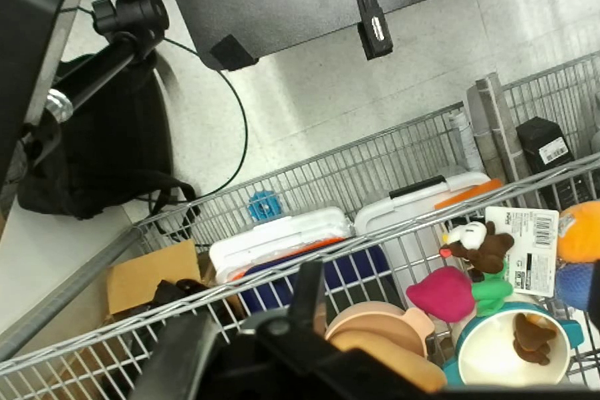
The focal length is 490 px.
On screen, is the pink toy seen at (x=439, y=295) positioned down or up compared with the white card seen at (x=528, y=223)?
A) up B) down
B
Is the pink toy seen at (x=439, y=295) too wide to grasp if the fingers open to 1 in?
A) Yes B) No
A
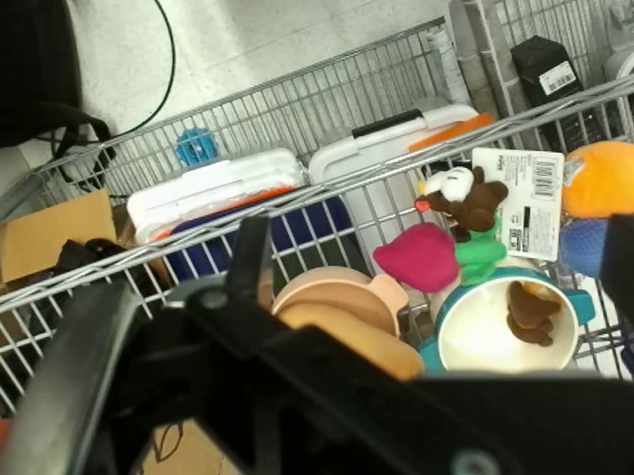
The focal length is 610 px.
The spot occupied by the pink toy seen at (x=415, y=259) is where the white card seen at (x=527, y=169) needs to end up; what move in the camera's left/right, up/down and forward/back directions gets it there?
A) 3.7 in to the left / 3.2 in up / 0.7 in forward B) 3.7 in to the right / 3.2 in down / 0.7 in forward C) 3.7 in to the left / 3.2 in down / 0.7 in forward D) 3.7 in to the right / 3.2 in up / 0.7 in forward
C
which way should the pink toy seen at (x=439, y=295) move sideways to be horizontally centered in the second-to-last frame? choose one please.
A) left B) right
A
